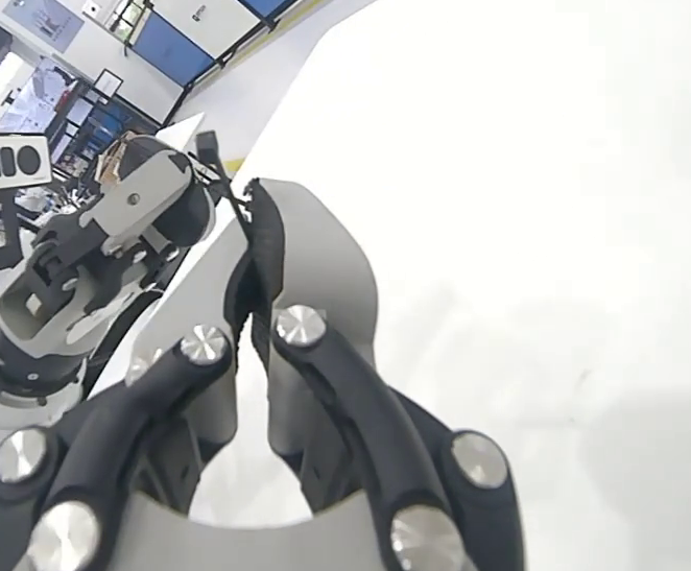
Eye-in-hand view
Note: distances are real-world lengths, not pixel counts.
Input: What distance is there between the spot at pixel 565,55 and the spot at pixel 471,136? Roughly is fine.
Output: My estimate is 7 centimeters.
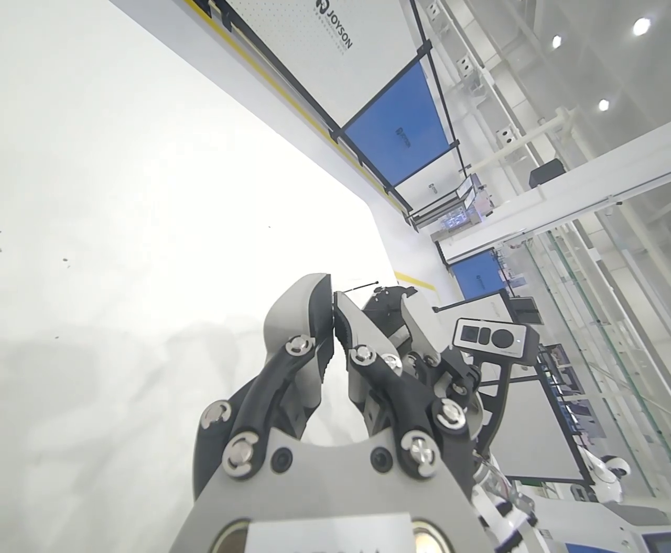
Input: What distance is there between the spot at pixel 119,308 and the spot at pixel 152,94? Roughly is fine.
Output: My estimate is 24 centimeters.
